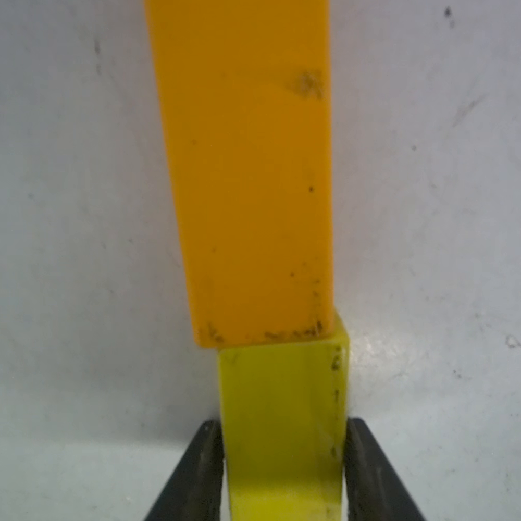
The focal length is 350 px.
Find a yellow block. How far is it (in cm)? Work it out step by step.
Pixel: (282, 385)
Endpoints: (223, 433), (344, 433)
Size in the image = 344 − 223 = 121 px
Real size ≈ 2.7 cm
Depth = focal length × real size / size in the image = 350 × 2.7 / 121 = 7.8 cm
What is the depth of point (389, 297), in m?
0.086
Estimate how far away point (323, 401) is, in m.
0.074
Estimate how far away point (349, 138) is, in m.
0.072
